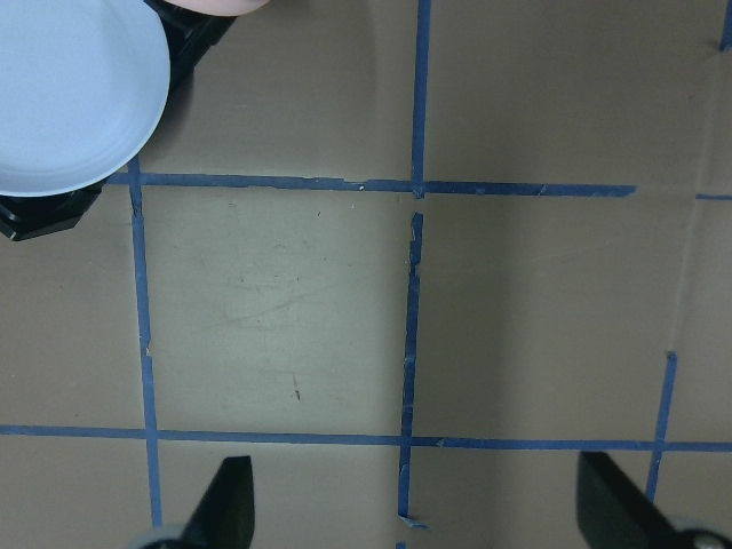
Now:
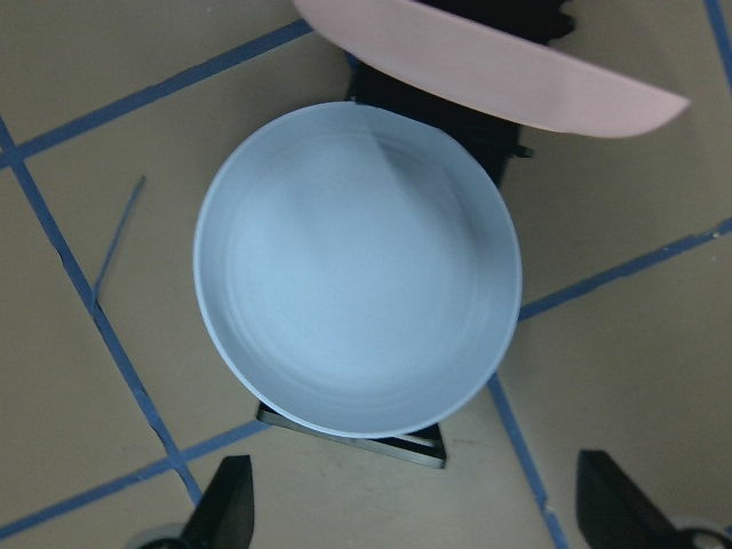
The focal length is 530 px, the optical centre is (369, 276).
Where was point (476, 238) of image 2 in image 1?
[142, 88]
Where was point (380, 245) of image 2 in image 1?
[68, 61]
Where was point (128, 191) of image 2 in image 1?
out of view
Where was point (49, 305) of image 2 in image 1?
out of view
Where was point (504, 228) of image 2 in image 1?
[159, 86]
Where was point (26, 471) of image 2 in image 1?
out of view
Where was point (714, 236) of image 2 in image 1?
[357, 188]
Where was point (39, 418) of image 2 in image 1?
out of view
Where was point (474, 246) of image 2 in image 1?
[139, 94]
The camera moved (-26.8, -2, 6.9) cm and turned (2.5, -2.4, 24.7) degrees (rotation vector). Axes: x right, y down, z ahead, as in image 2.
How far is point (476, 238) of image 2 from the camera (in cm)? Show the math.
In image 1: (142, 88)
Lens distortion: small
Without the rotation = (142, 88) rotated by (-2.5, 2.4, -24.7) degrees = (118, 220)
Disparity in x = 118 - 476 = -358 px
Pixels from centre = 118 - 369 = -251 px
Depth = (focal length × move right - pixels from centre × move ahead) / disparity = (530 × (-26.8) - (-251) × 6.9) / (-358) = (-14204 - (-1731.9)) / (-358) = -12472.1 / (-358) = 34.8 cm
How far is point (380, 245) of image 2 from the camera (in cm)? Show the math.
In image 1: (68, 61)
Lens distortion: small
Without the rotation = (68, 61) rotated by (-2.5, 2.4, -24.7) degrees = (45, 226)
Disparity in x = 45 - 380 = -335 px
Pixels from centre = 45 - 369 = -324 px
Depth = (focal length × move right - pixels from centre × move ahead) / disparity = (530 × (-26.8) - (-324) × 6.9) / (-335) = (-14204 - (-2235.6)) / (-335) = -11968.4 / (-335) = 35.7 cm
